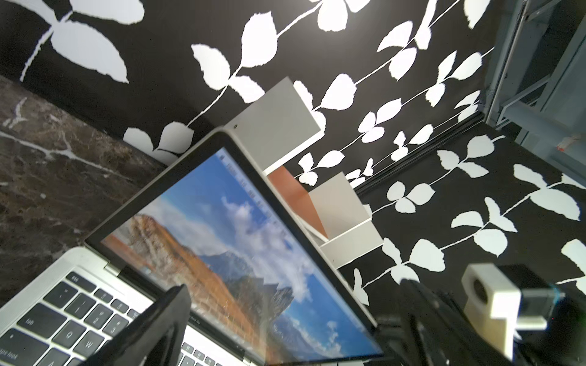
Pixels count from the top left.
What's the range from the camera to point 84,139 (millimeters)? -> Close to 371 mm.
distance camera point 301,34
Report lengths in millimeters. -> Around 438 mm.
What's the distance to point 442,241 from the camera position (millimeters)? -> The depth is 712 mm.
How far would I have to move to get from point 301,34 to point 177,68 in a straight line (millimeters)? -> My estimate is 263 mm.
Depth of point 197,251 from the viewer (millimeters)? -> Roughly 203 mm from the viewpoint.
